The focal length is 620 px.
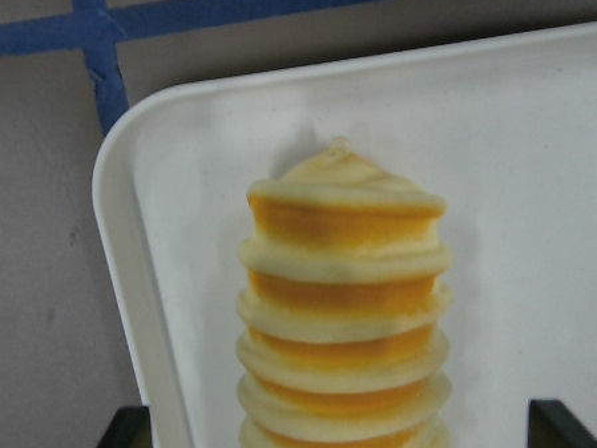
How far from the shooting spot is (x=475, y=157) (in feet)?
0.656

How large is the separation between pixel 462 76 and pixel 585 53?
39 millimetres

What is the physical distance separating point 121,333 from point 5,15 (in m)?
0.109

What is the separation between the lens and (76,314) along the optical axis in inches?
8.38

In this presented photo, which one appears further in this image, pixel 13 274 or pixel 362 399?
pixel 13 274

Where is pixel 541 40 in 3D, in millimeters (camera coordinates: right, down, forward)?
(71, -54, 180)

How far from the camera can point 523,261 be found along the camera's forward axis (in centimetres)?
21.3

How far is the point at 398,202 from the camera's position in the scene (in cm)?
16.8

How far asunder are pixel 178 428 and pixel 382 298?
0.100m

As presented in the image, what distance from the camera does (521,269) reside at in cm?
21.3

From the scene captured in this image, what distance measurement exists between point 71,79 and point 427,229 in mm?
116

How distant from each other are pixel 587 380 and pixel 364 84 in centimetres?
13.7

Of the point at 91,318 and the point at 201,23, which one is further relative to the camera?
the point at 91,318

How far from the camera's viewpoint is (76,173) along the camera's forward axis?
0.646 ft

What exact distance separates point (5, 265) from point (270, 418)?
3.99 inches

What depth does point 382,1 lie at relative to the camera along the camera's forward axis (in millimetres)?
184

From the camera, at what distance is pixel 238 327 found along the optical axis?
0.215 meters

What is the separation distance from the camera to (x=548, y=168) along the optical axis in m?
0.202

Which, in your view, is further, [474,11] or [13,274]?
[13,274]

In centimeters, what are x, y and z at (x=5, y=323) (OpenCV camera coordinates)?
(-10.0, 3.4, 21.3)

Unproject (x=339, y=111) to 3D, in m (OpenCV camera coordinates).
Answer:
(0.013, -0.035, 0.193)
